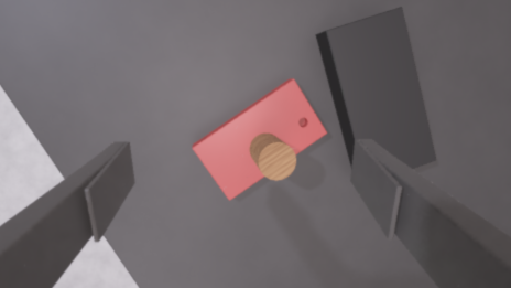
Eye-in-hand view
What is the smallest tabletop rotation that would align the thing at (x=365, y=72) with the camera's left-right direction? 73 deg
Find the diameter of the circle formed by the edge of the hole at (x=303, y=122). 0.3 inches
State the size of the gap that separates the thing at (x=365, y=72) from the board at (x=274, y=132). 0.7 inches
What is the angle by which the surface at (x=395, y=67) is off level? 0 deg
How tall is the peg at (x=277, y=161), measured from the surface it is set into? 1.6 inches
